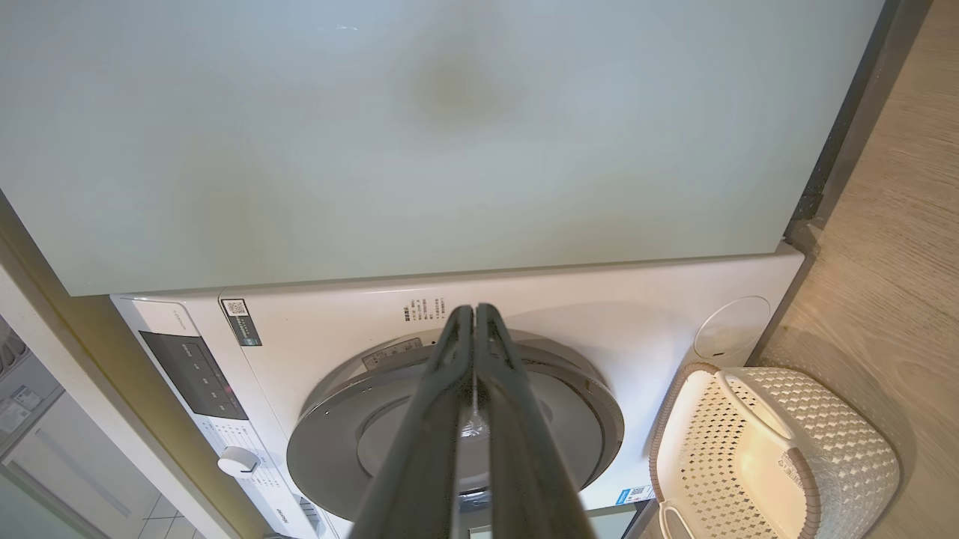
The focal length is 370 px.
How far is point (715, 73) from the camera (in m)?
0.32
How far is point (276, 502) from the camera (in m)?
0.58
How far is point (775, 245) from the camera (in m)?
0.42
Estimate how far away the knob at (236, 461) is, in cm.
49.3
